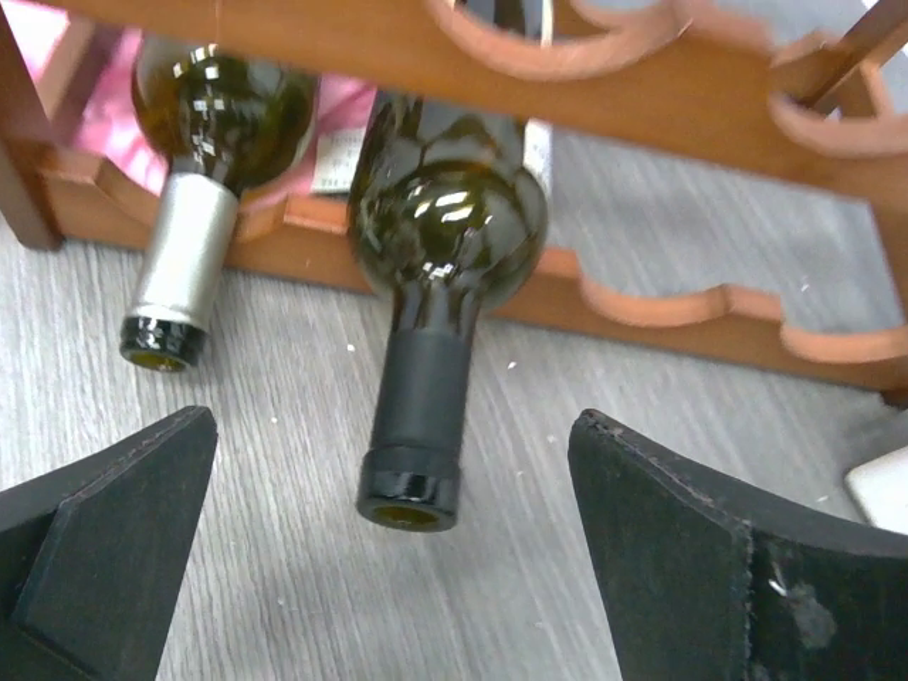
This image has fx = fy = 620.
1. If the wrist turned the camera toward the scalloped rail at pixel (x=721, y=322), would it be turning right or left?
Right.
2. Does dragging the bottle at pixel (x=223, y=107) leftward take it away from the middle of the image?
Yes.
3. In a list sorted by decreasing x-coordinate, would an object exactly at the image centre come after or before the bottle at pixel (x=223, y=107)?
Before.
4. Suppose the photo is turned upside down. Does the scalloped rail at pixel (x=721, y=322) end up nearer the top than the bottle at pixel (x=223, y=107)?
Yes.
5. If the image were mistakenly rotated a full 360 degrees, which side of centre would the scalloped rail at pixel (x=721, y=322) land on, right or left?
Right.
